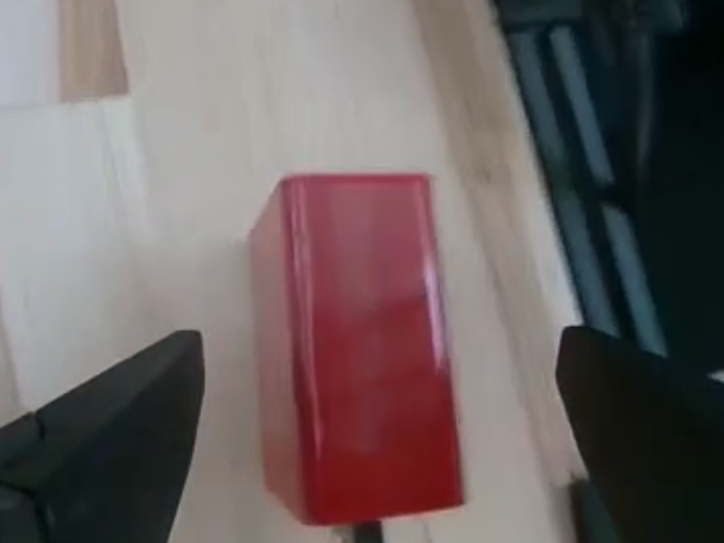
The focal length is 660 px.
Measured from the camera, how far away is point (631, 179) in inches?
7.41

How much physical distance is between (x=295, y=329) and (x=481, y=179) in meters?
0.09

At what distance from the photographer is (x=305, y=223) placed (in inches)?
4.35

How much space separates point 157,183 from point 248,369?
0.156 ft

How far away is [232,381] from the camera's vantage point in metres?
0.14

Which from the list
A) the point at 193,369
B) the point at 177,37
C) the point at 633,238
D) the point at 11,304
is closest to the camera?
the point at 193,369

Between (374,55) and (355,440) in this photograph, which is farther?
(374,55)

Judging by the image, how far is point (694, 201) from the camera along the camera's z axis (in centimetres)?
19.4

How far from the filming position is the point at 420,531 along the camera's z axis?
15.1cm

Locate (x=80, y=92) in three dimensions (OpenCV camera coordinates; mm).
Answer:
(-65, -41, 147)

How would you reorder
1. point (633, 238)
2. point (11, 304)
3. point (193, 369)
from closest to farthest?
point (193, 369) → point (11, 304) → point (633, 238)

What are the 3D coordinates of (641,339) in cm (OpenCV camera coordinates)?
(7.4, 1.8, 17.9)

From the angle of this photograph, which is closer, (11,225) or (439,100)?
(11,225)

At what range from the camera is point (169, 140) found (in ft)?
0.49

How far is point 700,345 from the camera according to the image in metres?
0.18

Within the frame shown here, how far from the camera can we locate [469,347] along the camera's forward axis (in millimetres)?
164

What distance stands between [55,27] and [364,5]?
7.8cm

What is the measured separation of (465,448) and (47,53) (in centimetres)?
13.4

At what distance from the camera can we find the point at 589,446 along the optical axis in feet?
0.33

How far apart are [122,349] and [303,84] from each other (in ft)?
0.26

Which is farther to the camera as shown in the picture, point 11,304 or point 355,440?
point 11,304

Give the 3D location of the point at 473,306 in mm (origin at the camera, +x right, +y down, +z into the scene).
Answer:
(28, 9, 166)

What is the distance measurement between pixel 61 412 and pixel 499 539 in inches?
4.57
